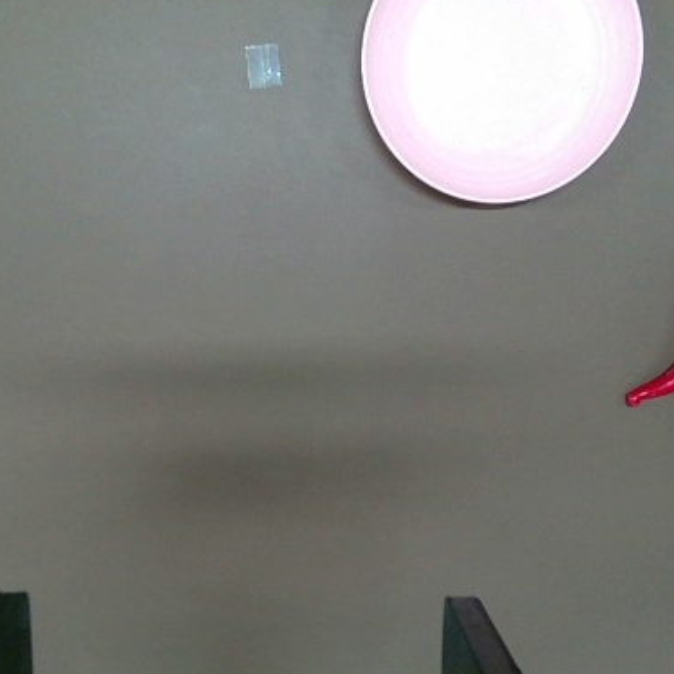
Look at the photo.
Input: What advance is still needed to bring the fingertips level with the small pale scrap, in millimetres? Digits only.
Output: 368
